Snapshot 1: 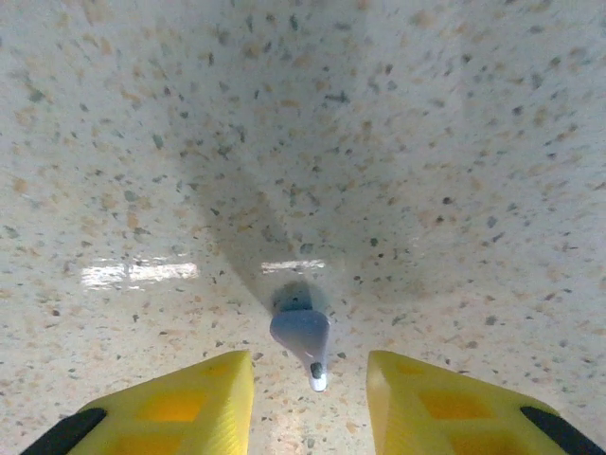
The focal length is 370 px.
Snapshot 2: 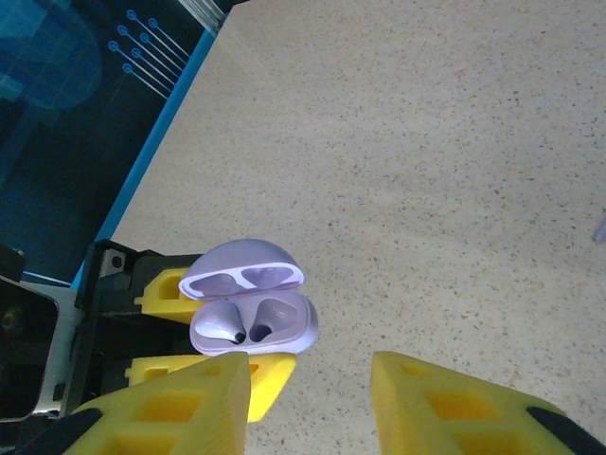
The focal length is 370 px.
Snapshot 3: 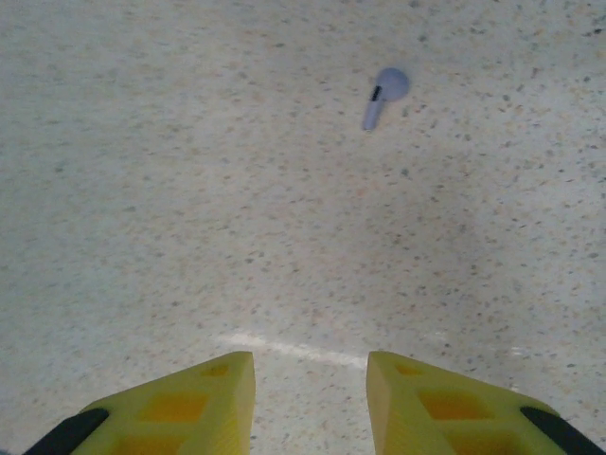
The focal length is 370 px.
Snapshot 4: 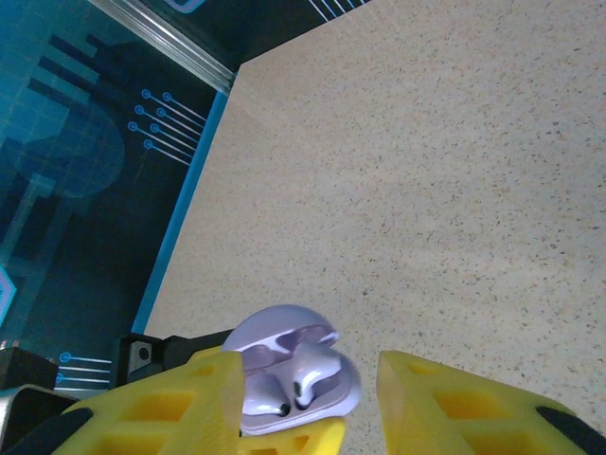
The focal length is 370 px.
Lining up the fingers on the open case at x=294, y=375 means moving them 0.5 cm to the left and 2.9 cm down.
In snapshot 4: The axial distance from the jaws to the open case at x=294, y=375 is 2.5 cm.
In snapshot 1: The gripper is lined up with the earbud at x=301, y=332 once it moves 0.2 cm to the left and 0.3 cm up.
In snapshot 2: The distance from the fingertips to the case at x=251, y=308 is 5.1 cm.
